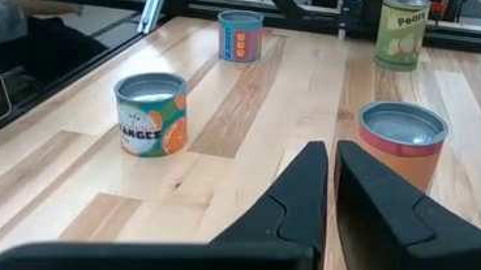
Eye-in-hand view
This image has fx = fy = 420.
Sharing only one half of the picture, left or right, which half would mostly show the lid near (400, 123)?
Right.

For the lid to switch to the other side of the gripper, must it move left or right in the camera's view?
Left.

